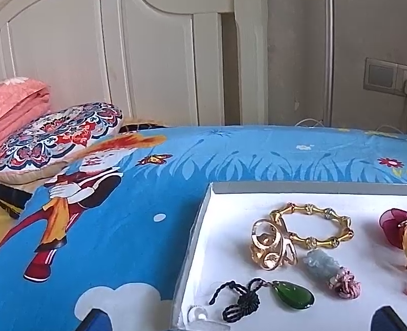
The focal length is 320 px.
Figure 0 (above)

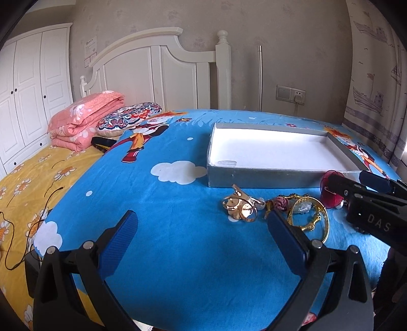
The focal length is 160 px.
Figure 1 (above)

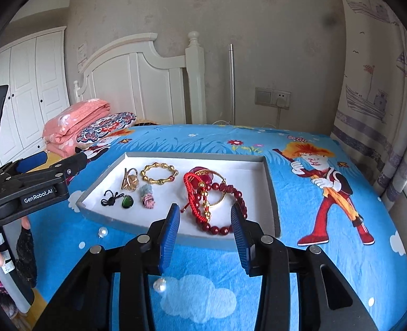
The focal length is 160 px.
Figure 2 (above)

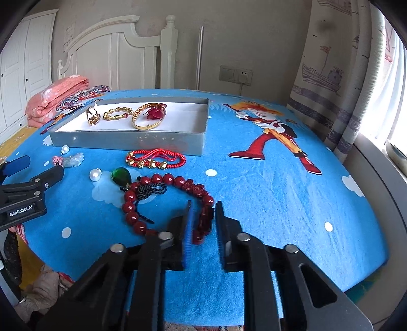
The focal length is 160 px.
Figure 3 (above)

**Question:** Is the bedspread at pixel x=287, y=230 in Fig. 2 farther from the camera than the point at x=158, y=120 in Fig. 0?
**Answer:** no

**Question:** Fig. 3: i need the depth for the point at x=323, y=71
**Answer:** 335 mm

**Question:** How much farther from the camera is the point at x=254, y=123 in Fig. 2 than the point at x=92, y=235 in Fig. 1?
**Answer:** 658 mm

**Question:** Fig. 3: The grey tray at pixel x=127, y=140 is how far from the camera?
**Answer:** 182 mm

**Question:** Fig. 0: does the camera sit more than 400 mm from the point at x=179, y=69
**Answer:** yes

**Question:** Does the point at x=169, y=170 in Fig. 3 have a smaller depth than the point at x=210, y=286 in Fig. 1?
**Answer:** no

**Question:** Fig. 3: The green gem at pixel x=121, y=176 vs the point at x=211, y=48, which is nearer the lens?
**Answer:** the green gem at pixel x=121, y=176

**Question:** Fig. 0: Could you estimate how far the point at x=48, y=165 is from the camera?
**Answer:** 641 mm

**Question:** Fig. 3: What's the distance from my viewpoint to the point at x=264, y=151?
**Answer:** 223 mm

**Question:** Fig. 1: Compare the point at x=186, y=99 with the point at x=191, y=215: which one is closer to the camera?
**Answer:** the point at x=191, y=215

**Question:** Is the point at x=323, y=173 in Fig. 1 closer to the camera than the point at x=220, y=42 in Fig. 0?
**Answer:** yes

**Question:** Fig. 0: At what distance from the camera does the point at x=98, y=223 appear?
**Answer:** 317 mm

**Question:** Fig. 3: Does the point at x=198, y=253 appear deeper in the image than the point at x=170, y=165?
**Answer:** no

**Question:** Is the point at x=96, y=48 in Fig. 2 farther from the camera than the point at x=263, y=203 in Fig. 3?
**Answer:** yes

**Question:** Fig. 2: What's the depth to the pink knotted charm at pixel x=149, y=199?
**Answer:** 230 mm

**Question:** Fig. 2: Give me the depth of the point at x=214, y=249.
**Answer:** 170 mm

